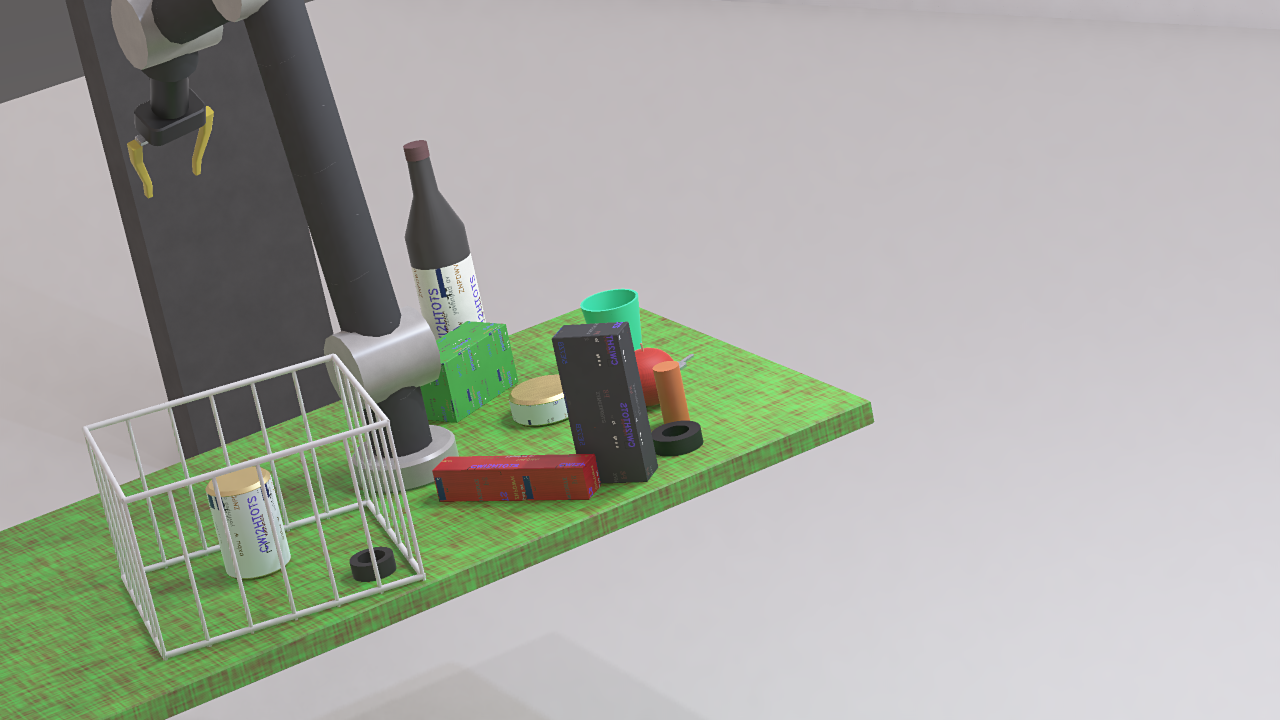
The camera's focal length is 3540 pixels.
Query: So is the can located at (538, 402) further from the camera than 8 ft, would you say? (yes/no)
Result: yes
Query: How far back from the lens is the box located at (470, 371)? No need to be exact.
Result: 14 ft, roughly.
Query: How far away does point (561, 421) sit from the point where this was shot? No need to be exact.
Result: 14 ft or so.
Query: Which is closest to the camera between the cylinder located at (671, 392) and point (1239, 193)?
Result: The cylinder located at (671, 392), it seems.
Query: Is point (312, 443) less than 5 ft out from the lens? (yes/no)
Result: no
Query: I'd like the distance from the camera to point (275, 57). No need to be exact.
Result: It's roughly 13 ft from the lens.
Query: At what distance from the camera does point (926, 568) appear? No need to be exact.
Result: Maybe 17 ft.
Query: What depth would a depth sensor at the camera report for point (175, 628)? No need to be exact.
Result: Around 13 ft.
